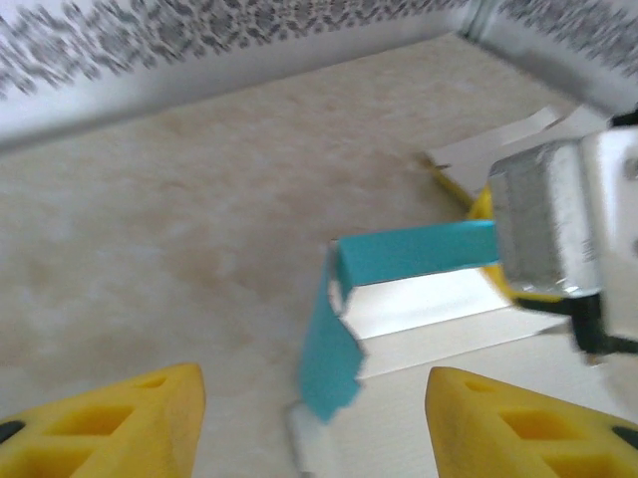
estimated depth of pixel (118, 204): 13.6 in
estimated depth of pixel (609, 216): 3.7 in
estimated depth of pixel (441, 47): 25.8 in
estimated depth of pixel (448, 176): 16.4 in
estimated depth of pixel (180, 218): 13.6 in
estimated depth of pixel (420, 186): 16.4 in
